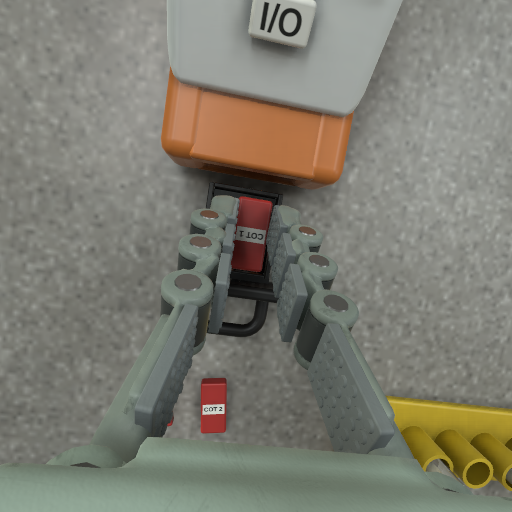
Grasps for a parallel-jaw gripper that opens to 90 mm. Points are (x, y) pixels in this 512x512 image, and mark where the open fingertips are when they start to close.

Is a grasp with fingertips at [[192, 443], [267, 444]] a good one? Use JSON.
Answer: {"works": false, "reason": "misses"}

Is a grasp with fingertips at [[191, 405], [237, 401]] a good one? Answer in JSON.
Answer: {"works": true}

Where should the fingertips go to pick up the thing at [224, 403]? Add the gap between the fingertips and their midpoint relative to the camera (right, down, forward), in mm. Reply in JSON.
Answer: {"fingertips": [[186, 403], [242, 402]], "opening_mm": 40, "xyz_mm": [-30, 106, 231]}

